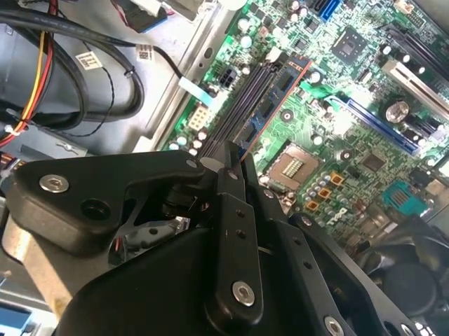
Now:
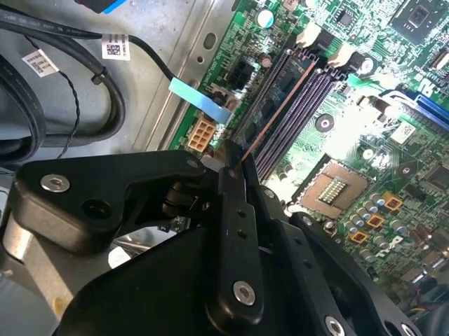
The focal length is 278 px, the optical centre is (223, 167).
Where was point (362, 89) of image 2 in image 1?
[313, 93]
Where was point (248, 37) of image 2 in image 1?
[235, 52]
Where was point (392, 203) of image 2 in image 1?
[336, 179]
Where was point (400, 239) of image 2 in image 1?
[345, 210]
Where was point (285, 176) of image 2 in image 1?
[258, 153]
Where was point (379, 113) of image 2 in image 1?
[325, 111]
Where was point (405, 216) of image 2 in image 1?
[348, 192]
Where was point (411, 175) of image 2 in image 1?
[350, 159]
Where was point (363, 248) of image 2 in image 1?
[317, 216]
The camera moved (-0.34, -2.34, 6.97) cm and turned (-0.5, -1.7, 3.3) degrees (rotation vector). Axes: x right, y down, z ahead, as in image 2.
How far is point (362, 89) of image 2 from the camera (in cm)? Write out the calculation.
Same point in image 1: (313, 93)
Lens distortion: small
With the camera's turn undone = (313, 93) rotated by (0.5, 1.7, -3.3) degrees = (318, 84)
Shift in x = 318 − 362 = -44 px
Pixels from centre = 318 − 223 = 95 px
Depth = (focal length × move right − pixels from centre × move ahead) ÷ shift = (278 × (-0.34) − 95 × 6.97) ÷ (-44) = (-94.52 − 662.15) ÷ (-44) = -756.67 ÷ (-44) = 17.2 cm
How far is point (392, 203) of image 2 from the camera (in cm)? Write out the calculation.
Same point in image 1: (336, 179)
Lens distortion: small
With the camera's turn undone = (336, 179) rotated by (0.5, 1.7, -3.3) degrees = (346, 170)
Shift in x = 346 − 392 = -46 px
Pixels from centre = 346 − 223 = 123 px
Depth = (focal length × move right − pixels from centre × move ahead) ÷ shift = (278 × (-0.34) − 123 × 6.97) ÷ (-46) = (-94.52 − 857.31) ÷ (-46) = -951.83 ÷ (-46) = 20.7 cm
